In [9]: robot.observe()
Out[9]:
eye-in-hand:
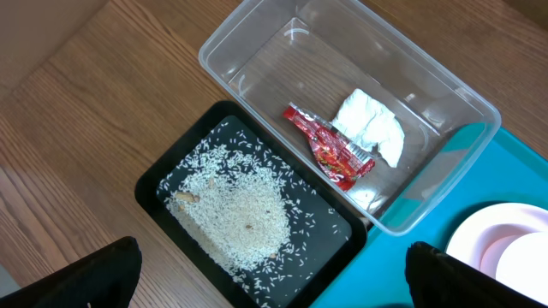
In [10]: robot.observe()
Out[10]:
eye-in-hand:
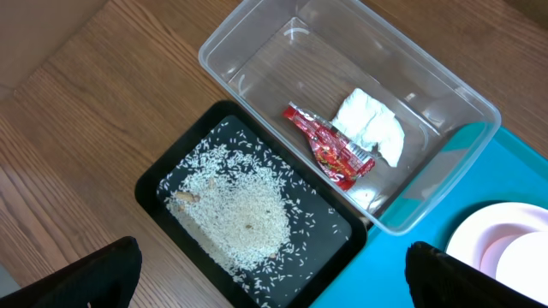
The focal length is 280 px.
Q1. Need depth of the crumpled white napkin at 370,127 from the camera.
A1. 36.8cm

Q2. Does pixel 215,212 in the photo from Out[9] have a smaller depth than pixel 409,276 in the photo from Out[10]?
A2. no

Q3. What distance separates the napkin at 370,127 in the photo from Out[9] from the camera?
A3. 36.8cm

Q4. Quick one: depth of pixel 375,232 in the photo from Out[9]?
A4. 37.9cm

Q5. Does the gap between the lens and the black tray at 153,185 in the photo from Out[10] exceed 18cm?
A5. yes

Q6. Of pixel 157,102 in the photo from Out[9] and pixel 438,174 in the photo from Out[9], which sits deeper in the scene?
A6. pixel 157,102 in the photo from Out[9]

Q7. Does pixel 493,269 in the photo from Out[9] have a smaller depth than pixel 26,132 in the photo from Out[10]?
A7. yes

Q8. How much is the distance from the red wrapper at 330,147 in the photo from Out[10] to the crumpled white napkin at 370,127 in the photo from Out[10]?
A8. 6.0cm

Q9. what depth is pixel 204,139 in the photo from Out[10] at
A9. 41.7cm

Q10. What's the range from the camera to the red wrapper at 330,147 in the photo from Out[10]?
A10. 36.8cm

